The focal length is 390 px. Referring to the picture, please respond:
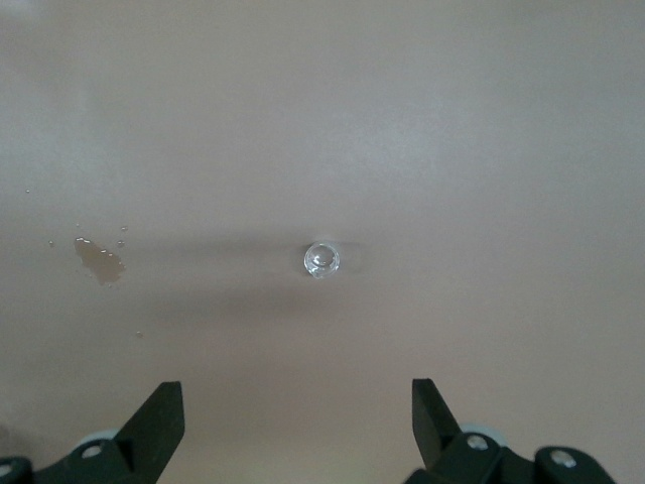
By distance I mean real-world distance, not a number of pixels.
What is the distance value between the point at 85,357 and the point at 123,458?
665 mm

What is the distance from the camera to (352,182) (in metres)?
0.603

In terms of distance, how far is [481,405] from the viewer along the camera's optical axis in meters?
0.659

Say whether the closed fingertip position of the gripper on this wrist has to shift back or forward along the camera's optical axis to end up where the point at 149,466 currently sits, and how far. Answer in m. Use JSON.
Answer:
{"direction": "back", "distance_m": 0.044}

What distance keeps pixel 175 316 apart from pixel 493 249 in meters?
0.525

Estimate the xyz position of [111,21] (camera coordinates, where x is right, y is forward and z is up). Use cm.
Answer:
(-31.6, 57.2, 32.9)

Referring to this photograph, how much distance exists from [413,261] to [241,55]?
0.409 metres

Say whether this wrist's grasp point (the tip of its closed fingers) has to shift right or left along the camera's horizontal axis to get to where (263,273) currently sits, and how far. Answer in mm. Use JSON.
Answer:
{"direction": "left", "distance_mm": 88}

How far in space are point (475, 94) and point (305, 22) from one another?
272mm

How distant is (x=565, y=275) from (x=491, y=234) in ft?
0.462

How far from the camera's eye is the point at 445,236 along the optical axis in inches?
24.17

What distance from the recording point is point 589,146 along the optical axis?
587 mm

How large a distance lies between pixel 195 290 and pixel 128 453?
53.9 centimetres

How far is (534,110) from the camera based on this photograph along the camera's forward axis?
58.1 centimetres

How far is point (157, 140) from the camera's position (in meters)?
0.598

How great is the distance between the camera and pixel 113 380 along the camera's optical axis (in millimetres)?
662

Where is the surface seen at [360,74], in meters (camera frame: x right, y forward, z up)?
(0.053, 0.578, 0.252)

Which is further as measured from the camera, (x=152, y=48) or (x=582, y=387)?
(x=582, y=387)

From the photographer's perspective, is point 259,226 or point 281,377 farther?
point 281,377

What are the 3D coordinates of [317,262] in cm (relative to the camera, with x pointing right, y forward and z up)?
(-1.1, 62.4, -3.0)

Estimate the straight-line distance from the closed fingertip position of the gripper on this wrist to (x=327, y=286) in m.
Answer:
0.467

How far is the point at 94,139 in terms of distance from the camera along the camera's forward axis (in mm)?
599

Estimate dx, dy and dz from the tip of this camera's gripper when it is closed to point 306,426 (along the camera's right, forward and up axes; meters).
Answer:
(-0.020, 0.506, -0.255)

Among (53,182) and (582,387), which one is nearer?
(53,182)

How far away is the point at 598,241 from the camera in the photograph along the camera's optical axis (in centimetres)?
61.0
